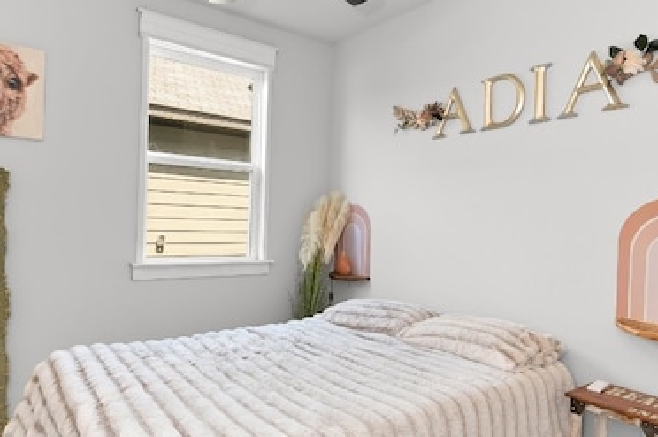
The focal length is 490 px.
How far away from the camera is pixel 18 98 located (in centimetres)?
295

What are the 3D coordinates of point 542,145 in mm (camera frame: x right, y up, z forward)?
(1203, 406, 2747)

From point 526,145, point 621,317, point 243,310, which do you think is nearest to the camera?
point 621,317

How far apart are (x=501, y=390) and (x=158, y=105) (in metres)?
2.88

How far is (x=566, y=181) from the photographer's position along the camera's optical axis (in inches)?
104

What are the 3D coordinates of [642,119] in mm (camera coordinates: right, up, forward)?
(1516, 476, 2339)

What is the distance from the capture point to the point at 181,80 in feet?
12.0

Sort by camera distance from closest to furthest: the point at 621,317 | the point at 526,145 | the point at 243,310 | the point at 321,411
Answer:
the point at 321,411 < the point at 621,317 < the point at 526,145 < the point at 243,310

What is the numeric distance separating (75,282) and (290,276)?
1.60 meters

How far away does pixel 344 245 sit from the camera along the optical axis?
408 cm

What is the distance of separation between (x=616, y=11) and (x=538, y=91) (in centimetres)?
51

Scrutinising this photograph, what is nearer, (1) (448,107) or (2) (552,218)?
(2) (552,218)

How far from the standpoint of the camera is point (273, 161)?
397 cm

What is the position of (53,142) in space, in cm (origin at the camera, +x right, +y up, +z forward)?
(-166, 46, 307)

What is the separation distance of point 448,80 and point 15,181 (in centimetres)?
274

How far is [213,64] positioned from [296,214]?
4.32 ft

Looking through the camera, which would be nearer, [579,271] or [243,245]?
[579,271]

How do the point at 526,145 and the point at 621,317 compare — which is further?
the point at 526,145

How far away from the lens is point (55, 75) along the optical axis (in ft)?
10.1

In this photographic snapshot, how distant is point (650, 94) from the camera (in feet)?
7.60

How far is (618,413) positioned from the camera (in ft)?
6.82

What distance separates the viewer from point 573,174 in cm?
260

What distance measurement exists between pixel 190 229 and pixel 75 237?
0.79 metres
